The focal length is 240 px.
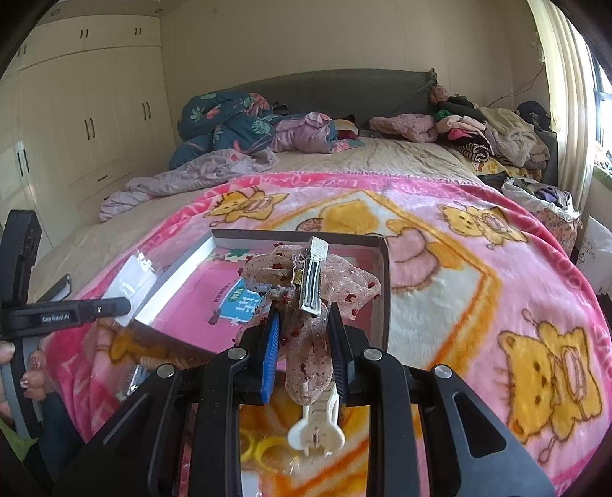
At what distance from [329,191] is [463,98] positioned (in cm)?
174.0

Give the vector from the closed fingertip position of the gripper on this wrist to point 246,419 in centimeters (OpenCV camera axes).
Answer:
(-5.5, 12.0, 4.3)

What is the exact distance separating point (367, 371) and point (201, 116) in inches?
61.19

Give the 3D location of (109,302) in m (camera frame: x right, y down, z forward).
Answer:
(-0.187, 0.050, 0.163)

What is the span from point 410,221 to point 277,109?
1787 mm

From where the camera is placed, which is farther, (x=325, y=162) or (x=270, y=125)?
(x=270, y=125)

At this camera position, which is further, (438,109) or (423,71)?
(423,71)

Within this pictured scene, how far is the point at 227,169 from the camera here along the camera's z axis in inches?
34.80

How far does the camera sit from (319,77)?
1637 mm

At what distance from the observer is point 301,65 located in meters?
1.715

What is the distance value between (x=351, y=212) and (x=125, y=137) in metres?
2.560

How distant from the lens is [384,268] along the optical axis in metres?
0.286

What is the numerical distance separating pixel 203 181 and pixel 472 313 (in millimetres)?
960

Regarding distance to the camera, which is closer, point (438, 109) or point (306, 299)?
point (306, 299)

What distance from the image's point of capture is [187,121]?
3.796 ft

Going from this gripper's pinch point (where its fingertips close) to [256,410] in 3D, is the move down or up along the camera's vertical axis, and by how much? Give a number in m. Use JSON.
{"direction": "down", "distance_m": 0.113}

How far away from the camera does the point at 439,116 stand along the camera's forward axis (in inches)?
50.07

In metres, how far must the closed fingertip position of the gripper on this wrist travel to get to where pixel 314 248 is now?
0.038

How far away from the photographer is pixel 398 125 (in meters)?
1.335

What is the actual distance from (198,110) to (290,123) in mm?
598

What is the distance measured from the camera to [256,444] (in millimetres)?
145

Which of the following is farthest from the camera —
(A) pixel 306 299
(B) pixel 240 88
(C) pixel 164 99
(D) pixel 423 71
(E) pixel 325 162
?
(C) pixel 164 99

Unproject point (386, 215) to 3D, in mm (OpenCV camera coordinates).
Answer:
(174, -75, 471)

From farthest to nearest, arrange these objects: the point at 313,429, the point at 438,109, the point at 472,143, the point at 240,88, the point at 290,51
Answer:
the point at 240,88, the point at 290,51, the point at 438,109, the point at 472,143, the point at 313,429

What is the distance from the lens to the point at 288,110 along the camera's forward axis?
5.947ft

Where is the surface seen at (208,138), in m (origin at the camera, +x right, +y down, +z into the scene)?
(-0.561, -0.662, 1.181)

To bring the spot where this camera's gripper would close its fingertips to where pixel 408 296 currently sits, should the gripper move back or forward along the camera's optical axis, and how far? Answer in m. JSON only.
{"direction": "forward", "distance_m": 0.148}
